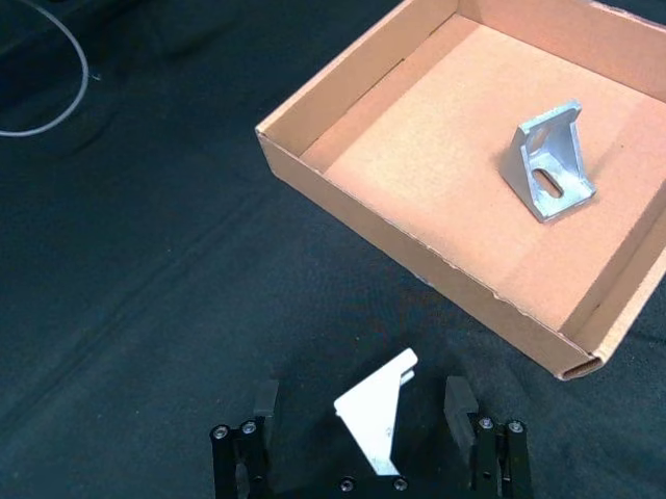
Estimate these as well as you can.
(1) Range to pixel (517, 355)?
Solution: Depth: 20.0 cm.
(2) Can you tell me whether pixel (252, 117) or pixel (425, 267) is closer to the camera?
Solution: Pixel (425, 267), I think.
(3) Between pixel (545, 246) and pixel (78, 326), how far is it?
Solution: roughly 26.2 cm
(4) distance from pixel (517, 355) to pixel (425, 267)?
Solution: That's roughly 6.2 cm.
(5) depth of pixel (569, 443)
Solution: The depth is 18.1 cm.
